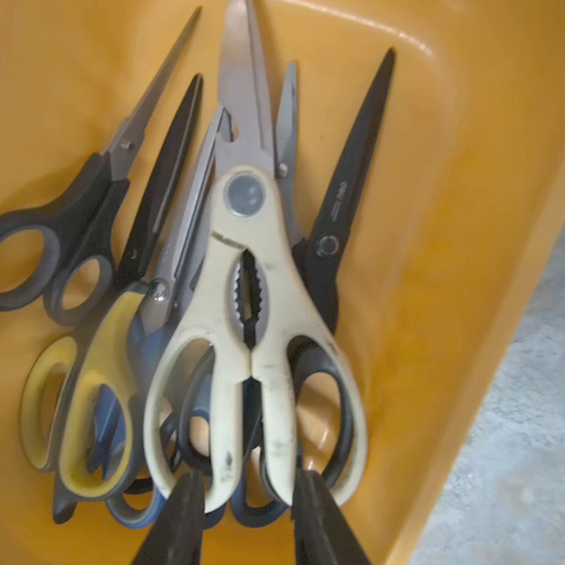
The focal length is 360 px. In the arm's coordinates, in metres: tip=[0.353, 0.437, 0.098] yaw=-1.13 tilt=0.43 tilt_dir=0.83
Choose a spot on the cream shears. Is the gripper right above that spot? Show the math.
Cream shears: pixel (251, 284)
Going straight down, the gripper lands at: (272, 412)
Offset right in the image ≈ -0.010 m
Offset up in the image ≈ 0.044 m
Image right, in the arm's axes = (cos(yaw), sin(yaw)) = (cos(-1.13), sin(-1.13)) = (0.427, -0.904)
Image up, in the arm's axes = (-sin(yaw), cos(yaw)) = (0.904, 0.427)
Move = offset right × image right + offset up × image up = -0.010 × (0.427, -0.904) + 0.044 × (0.904, 0.427) = (0.036, 0.028) m
Goal = tip + move = (0.353, 0.437) + (0.036, 0.028) = (0.389, 0.465) m
Length of the move = √(0.036² + 0.028²) = 0.046 m
Lined up (within 0.02 m)? 0.046 ≥ 0.02, so no
